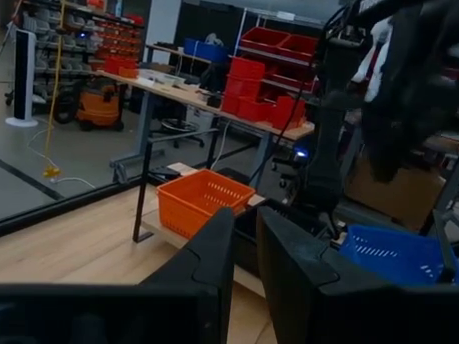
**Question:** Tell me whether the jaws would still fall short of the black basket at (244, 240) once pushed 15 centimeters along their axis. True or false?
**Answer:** True

